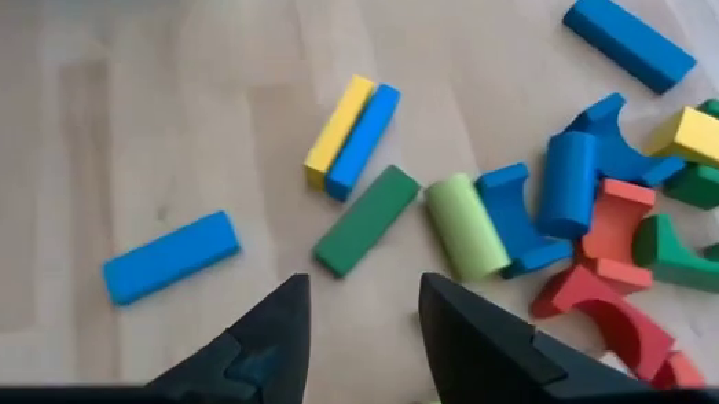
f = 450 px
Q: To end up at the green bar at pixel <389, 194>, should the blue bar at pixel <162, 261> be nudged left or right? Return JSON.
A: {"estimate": "right"}
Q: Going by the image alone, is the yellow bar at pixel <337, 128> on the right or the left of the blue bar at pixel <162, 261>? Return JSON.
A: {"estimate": "right"}
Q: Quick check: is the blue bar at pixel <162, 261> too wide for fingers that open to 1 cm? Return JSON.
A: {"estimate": true}
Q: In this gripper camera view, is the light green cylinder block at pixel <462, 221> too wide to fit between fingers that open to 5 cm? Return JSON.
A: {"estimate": false}
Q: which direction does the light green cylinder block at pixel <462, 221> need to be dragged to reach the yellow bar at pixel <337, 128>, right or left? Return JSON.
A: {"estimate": "left"}
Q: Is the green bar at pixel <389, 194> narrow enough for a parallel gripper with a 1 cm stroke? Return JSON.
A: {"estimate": false}
